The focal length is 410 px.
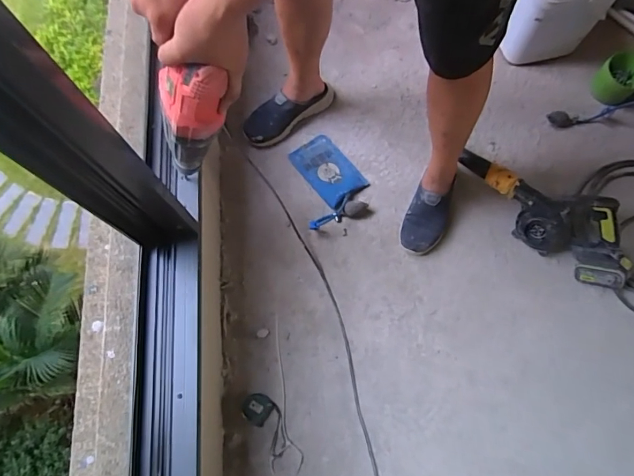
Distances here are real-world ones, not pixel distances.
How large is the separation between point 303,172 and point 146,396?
66.5cm

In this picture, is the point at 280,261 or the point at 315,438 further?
the point at 280,261

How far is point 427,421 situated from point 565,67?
1099mm

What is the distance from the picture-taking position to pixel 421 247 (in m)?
1.032

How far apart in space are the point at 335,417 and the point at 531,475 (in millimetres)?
452

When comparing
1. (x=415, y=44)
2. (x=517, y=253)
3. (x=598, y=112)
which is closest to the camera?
(x=517, y=253)

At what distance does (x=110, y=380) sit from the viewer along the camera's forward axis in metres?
0.779

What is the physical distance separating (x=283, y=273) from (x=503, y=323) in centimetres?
56.6

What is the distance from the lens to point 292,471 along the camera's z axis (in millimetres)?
899

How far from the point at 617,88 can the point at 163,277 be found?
4.251 feet

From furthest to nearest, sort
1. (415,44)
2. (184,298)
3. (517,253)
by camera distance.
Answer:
1. (415,44)
2. (517,253)
3. (184,298)

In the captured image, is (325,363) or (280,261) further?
(280,261)

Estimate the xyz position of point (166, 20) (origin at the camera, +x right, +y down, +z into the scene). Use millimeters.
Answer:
(-168, -245, 492)

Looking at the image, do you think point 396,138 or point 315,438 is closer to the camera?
point 315,438

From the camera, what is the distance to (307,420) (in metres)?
0.936

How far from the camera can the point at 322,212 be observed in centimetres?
110.1

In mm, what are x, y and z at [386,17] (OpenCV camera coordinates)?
(220, -686, 1314)

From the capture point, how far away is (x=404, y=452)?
35.28 inches

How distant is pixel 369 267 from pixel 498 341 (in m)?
0.364

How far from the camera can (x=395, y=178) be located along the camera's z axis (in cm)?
112.9

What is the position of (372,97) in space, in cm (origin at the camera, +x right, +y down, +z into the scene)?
(16.6, -40.8, 121.8)

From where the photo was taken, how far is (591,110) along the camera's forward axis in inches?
45.36

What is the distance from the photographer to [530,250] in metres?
1.036
